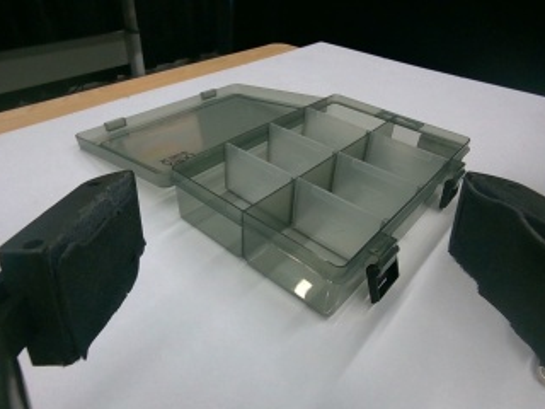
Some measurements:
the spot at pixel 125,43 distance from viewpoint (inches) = 68
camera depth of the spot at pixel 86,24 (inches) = 71
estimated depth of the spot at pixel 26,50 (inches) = 57
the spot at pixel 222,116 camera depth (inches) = 15
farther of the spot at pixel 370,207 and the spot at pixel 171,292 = spot at pixel 370,207
